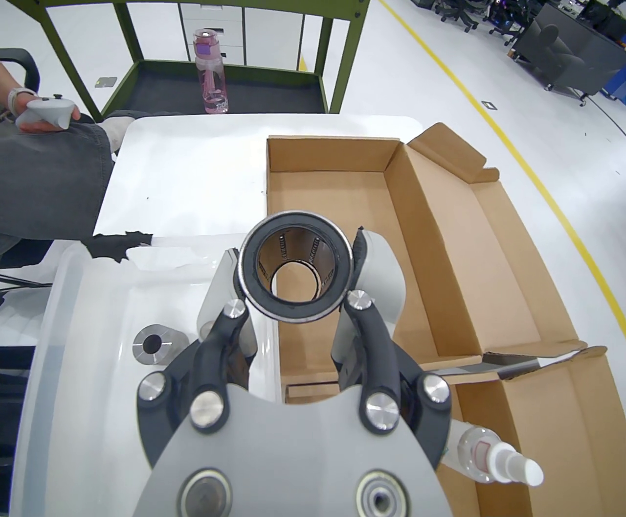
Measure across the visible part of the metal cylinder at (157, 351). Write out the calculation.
Physical size ~ 3.6 cm
Opposite edges: (153, 365), (166, 327)
Size in pixels = sqrt((166 - 153)**2 + (365 - 327)**2) = 40 px
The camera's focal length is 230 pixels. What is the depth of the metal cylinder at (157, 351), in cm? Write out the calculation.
Distance from the camera = focal length * physical size / size in pixels = 230 * 3.6 / 40 = 20.7 cm
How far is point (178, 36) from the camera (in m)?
1.79
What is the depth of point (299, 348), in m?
0.28
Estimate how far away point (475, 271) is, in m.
0.29
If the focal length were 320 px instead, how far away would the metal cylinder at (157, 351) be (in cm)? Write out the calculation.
Distance from the camera = focal length * physical size / size in pixels = 320 * 3.6 / 40 = 28.8 cm
